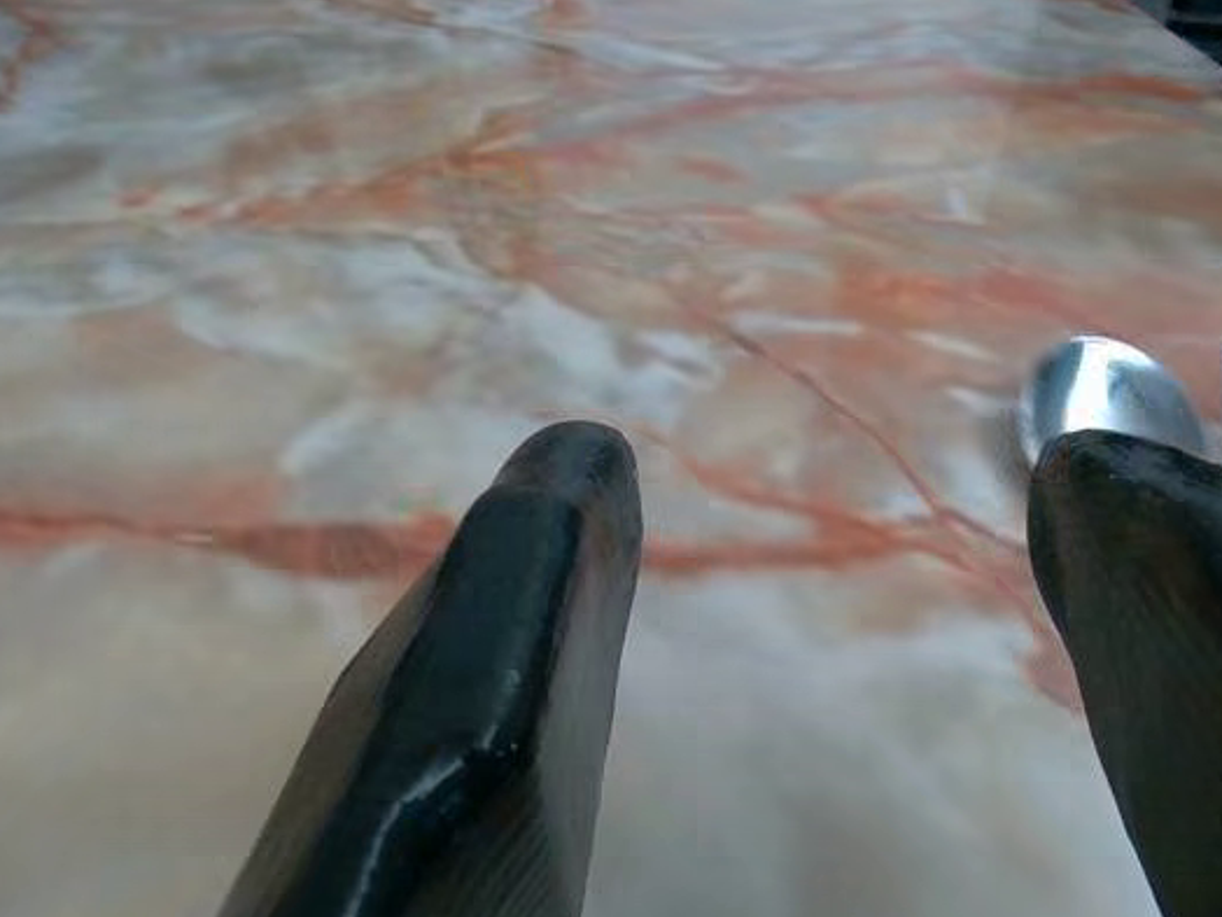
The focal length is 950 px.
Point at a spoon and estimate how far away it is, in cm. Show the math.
Position in the image: (1094, 381)
Edge pixels: (1021, 403), (1186, 392)
Size in the image = √((1186 − 1021)² + (403 − 392)²) = 165 px
True size ≈ 3.3 cm
Depth = focal length × true size / size in the image = 950 × 3.3 / 165 = 19.0 cm
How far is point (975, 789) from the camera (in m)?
0.134
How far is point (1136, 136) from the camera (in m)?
0.360
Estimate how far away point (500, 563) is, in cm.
6.7
